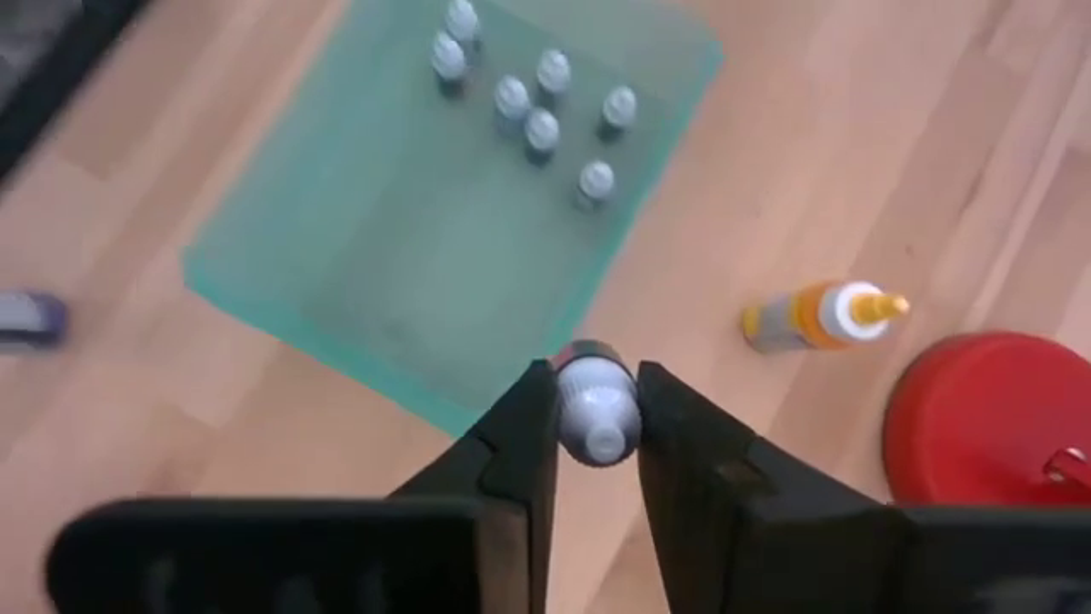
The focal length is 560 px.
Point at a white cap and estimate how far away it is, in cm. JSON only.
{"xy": [554, 70], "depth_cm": 31.3}
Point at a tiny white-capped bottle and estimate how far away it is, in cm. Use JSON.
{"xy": [508, 96], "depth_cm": 31.1}
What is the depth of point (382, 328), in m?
0.331
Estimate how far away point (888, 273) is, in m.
0.361
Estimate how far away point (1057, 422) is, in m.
0.331
